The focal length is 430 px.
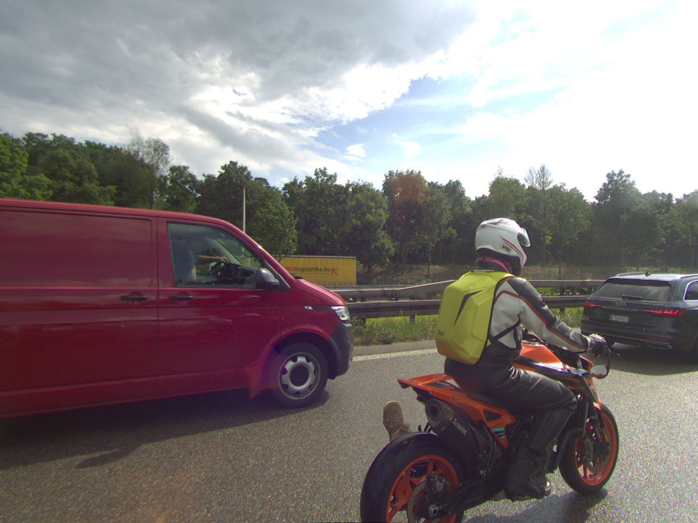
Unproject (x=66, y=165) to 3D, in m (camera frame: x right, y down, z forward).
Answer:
(-30.02, -9.79, 46.24)

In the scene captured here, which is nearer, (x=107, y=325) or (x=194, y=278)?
(x=107, y=325)

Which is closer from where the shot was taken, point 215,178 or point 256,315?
point 256,315

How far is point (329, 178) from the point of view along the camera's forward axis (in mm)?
77494

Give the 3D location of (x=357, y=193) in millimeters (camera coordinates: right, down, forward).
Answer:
(1232, -9091, 59922)

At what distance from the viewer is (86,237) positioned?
141 inches

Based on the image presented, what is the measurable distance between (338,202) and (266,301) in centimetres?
6217

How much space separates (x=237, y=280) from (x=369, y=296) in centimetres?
252

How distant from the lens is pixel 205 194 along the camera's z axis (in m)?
60.3

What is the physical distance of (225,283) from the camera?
4.05m

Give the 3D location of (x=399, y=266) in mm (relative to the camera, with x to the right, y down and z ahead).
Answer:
(242, 23, 2050)

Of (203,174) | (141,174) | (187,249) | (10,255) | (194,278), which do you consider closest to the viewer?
(10,255)

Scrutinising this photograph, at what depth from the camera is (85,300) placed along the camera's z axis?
3.49 m

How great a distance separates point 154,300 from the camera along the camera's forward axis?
3765 millimetres

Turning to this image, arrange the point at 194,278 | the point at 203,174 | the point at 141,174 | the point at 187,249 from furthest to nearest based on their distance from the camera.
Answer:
the point at 203,174 → the point at 141,174 → the point at 187,249 → the point at 194,278

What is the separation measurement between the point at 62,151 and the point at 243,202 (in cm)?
2044

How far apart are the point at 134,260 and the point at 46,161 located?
176 feet

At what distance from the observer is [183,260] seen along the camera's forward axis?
4.94 m

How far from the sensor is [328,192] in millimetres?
65503

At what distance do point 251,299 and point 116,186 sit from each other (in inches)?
2576

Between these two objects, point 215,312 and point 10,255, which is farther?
point 215,312

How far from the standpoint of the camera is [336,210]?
64.4 m

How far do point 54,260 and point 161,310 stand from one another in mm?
879
